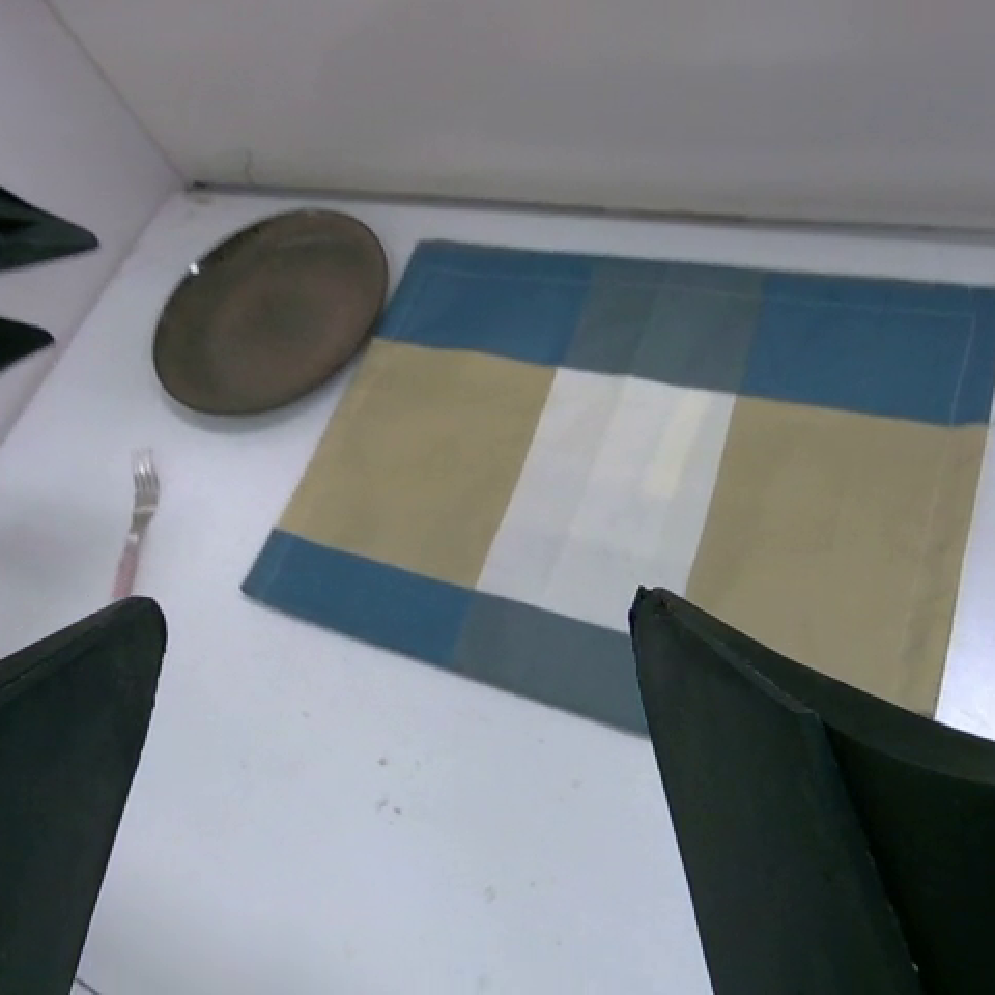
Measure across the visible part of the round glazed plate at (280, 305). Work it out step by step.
Physical span ≈ 23.8 cm
Edge pixels: (164, 384), (378, 242)
Span in pixels = sqrt((378 - 164)^2 + (384 - 242)^2) = 257 px
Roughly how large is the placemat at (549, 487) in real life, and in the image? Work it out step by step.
Physical span ≈ 46.5 cm
Edge pixels: (309, 467), (968, 522)
Span in pixels = sqrt((968 - 309)^2 + (522 - 467)^2) = 661 px
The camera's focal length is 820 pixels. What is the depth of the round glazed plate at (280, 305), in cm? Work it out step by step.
Depth = focal length * physical span / span in pixels = 820 * 23.8 / 257 = 75.9 cm
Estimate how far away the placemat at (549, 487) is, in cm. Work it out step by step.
Depth = focal length * physical span / span in pixels = 820 * 46.5 / 661 = 57.7 cm
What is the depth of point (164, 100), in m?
0.838
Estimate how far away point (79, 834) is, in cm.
11.3
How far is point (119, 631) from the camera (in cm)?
12.8
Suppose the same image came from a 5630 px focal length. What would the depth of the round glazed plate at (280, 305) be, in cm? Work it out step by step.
Depth = focal length * physical span / span in pixels = 5630 * 23.8 / 257 = 521.4 cm
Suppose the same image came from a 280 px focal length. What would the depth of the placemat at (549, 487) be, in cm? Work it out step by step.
Depth = focal length * physical span / span in pixels = 280 * 46.5 / 661 = 19.7 cm
